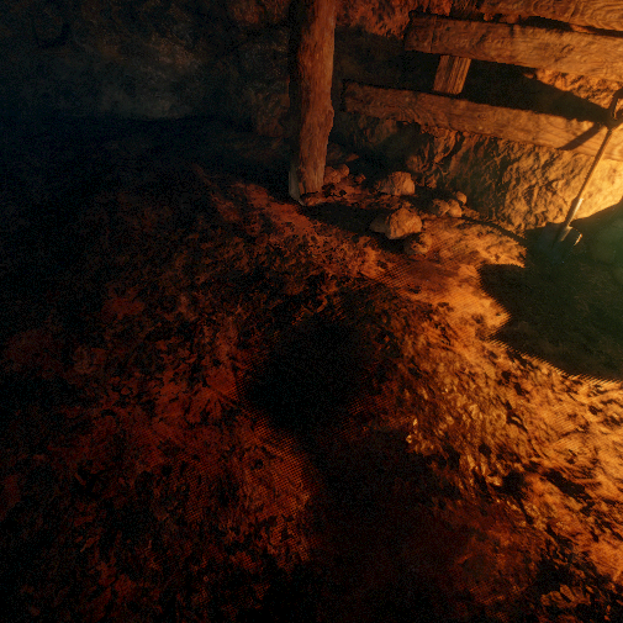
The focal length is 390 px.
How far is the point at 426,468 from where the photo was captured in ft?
7.02

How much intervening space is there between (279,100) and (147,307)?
9.65 ft

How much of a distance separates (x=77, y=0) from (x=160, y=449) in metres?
4.81

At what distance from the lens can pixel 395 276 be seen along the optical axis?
3268mm

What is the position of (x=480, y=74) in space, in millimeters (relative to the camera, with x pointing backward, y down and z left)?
(-3472, -2109, -1496)

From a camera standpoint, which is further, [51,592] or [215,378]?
[215,378]

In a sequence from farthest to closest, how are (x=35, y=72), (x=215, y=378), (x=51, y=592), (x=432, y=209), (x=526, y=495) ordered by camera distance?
(x=35, y=72), (x=432, y=209), (x=215, y=378), (x=526, y=495), (x=51, y=592)

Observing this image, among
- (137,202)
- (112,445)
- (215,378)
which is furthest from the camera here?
(137,202)

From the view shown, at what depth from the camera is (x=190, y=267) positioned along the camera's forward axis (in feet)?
10.5

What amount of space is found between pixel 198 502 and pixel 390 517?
38.8 inches

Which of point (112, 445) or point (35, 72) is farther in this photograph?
point (35, 72)

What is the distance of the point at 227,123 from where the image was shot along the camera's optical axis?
485 centimetres

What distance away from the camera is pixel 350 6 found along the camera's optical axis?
3539mm

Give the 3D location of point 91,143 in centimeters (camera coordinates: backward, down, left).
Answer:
(-437, -192, 251)

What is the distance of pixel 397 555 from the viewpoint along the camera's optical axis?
1.92m

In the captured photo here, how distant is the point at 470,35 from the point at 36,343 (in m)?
3.73

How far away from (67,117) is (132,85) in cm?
93

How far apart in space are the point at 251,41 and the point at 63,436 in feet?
12.9

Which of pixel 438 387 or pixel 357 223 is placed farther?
pixel 357 223

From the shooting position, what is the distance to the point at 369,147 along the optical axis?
14.4 feet

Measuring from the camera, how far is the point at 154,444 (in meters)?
2.30

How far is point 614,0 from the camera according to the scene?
2.52 m

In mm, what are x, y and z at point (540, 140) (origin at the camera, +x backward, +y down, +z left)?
(-3195, -1392, -1850)
